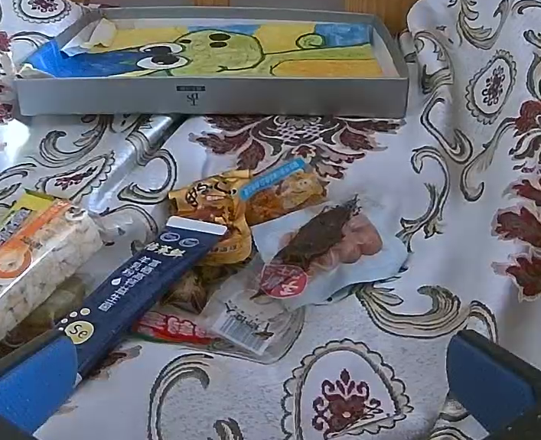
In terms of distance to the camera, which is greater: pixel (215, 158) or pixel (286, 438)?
pixel (215, 158)

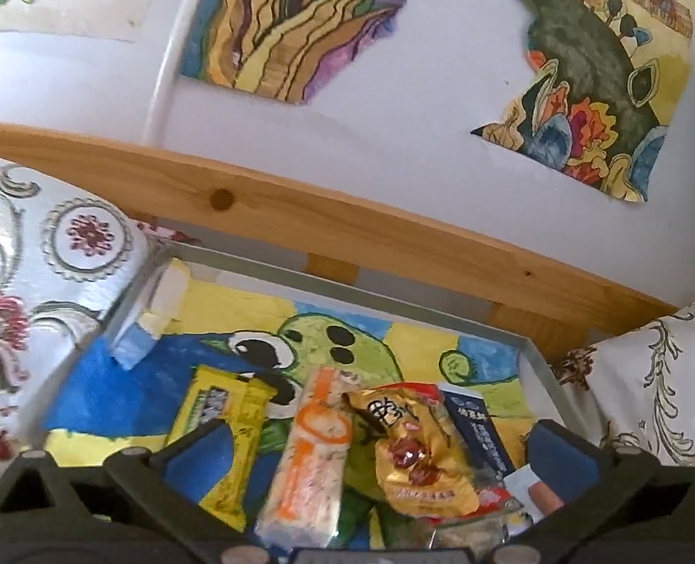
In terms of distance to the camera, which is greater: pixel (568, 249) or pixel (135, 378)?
pixel (568, 249)

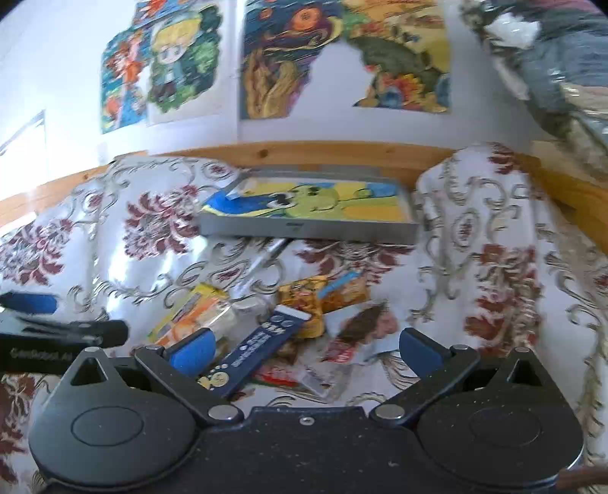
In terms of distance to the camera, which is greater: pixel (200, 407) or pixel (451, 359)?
pixel (451, 359)

